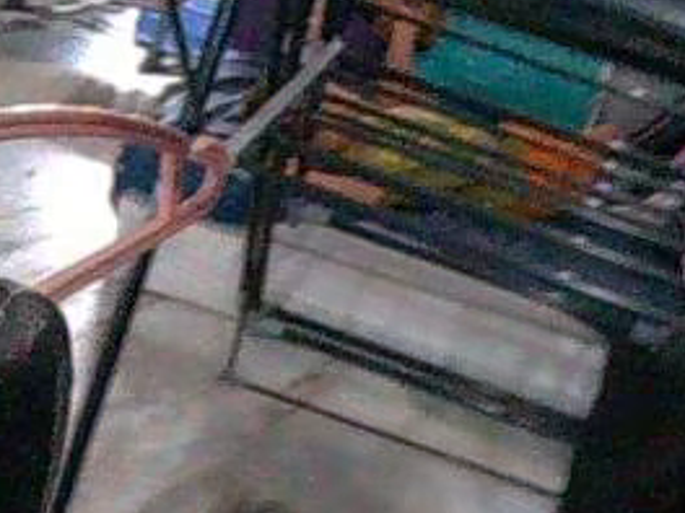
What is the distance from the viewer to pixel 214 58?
79.0 cm

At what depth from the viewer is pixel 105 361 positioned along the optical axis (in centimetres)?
80.7

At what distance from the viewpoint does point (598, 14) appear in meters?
0.194

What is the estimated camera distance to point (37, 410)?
3.45 inches
